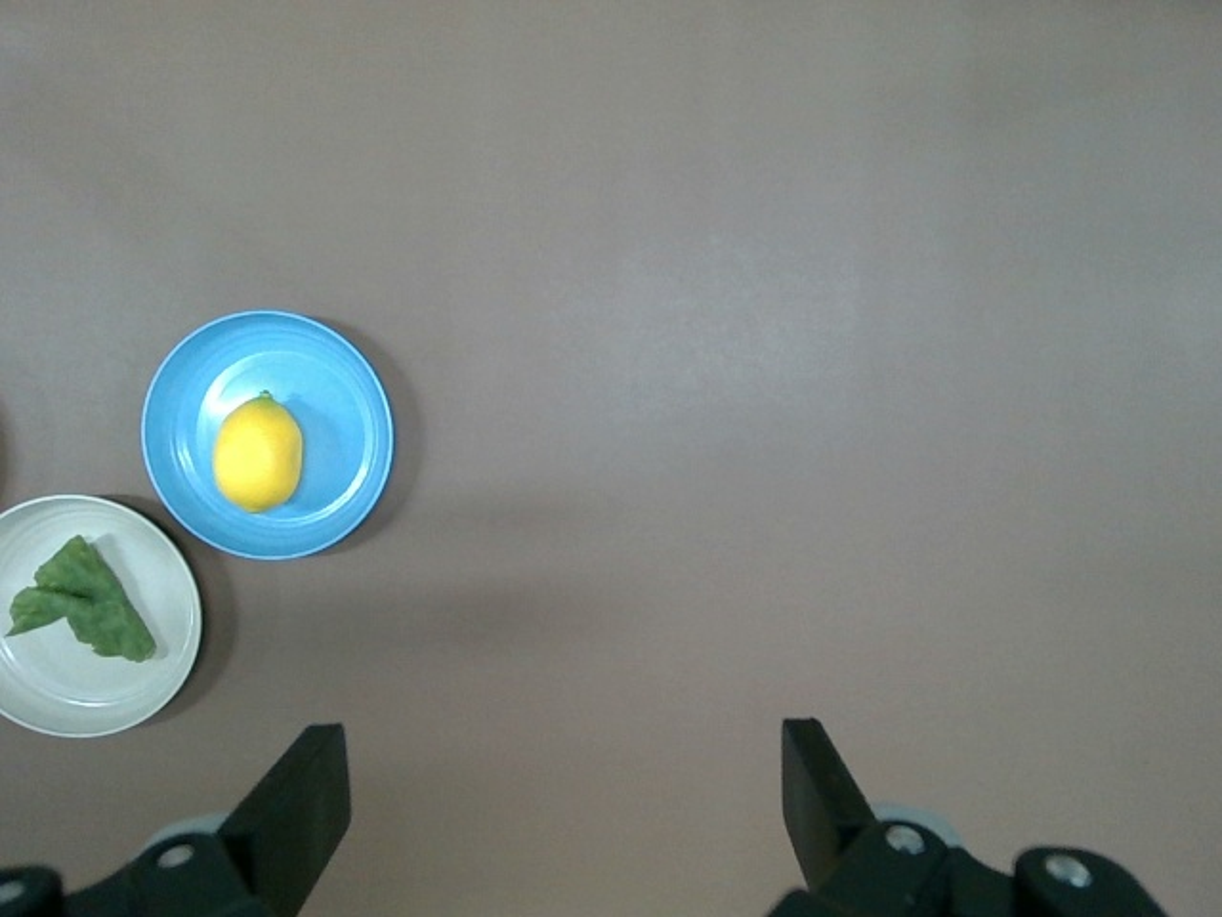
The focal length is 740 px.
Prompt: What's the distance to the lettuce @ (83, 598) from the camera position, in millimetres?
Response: ~599 millimetres

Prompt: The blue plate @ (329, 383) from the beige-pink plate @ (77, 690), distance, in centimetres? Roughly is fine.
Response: ~34 centimetres

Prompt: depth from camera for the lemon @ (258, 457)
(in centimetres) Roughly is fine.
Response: ~54 centimetres

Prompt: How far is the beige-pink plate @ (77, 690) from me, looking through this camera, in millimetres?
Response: ~612 millimetres

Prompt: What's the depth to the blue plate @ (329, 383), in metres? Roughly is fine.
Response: ~0.60 metres

